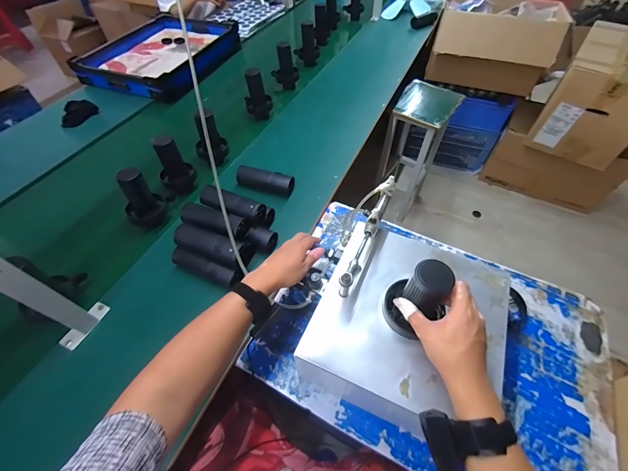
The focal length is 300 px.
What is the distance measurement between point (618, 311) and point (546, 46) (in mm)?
1322

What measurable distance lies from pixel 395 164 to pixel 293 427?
4.627ft

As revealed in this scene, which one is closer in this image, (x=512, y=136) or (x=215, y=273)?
(x=215, y=273)

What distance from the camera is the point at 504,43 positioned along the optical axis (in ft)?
4.72

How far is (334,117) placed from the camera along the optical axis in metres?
1.09

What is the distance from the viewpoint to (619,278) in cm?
148.7

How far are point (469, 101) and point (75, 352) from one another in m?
2.06

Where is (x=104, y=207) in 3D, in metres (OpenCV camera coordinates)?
(-0.547, -0.073, 0.782)

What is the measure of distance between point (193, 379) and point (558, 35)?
196.5 centimetres

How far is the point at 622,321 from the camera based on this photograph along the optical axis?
56.89 inches

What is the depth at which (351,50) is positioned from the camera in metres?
1.56

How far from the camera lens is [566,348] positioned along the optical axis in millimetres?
629

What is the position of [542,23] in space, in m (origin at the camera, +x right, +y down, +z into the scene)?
(1.036, -0.963, 1.356)

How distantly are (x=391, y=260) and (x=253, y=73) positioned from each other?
81.7 centimetres

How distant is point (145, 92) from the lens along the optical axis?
1.17m

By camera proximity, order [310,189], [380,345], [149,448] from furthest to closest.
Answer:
[310,189] > [380,345] > [149,448]

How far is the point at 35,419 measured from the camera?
1.867 feet

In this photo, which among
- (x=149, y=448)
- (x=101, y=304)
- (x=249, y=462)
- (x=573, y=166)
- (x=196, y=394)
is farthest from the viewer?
(x=573, y=166)

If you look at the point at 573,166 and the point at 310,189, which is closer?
the point at 310,189

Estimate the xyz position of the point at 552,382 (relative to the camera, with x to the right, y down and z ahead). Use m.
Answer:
(0.472, 0.291, 0.591)

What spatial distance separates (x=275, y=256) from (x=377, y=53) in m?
1.44

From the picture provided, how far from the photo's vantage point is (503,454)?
1.090 feet

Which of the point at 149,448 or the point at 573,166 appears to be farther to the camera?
the point at 573,166
